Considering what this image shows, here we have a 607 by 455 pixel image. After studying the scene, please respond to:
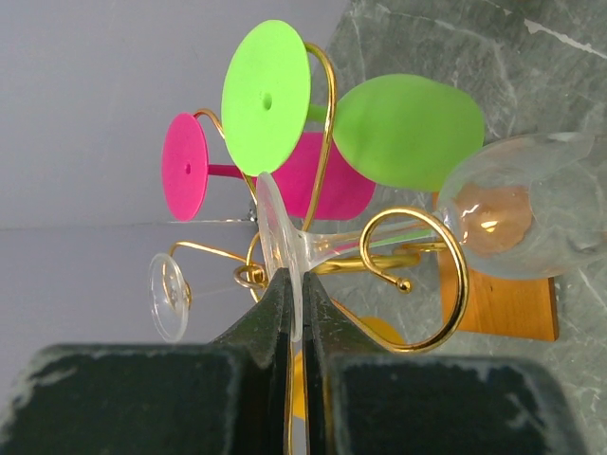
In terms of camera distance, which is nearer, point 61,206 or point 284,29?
point 284,29

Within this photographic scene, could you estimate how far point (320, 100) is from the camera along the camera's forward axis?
638 mm

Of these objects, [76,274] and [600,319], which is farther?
[76,274]

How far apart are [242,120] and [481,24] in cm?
38.6

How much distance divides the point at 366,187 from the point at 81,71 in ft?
1.29

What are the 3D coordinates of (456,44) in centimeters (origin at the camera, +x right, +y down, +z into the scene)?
(19.2, -23.2, 45.9)

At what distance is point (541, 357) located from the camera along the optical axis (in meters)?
0.40

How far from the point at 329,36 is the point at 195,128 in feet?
1.52

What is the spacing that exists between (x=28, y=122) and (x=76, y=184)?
0.372 feet

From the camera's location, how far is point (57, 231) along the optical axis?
22.87 inches

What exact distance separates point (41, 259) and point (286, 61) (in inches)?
20.90

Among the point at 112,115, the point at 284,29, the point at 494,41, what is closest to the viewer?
the point at 284,29

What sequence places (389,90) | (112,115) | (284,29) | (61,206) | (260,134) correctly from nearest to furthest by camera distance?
(284,29), (260,134), (389,90), (112,115), (61,206)

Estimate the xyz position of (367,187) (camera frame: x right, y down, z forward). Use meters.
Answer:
(0.058, -0.038, 0.330)

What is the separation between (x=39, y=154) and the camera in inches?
19.67

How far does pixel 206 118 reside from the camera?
1.981 ft

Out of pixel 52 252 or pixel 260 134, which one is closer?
pixel 260 134

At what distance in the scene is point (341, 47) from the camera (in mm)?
598

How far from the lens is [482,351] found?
0.45 m

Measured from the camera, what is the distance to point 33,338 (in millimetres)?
447

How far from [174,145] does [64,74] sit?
0.30 meters

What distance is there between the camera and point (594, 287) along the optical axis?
0.36m

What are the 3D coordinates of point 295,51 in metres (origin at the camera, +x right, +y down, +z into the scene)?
(-0.003, -0.080, 0.166)
